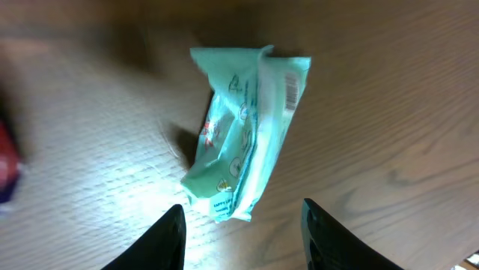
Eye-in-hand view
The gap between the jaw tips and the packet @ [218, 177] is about 2 inches.
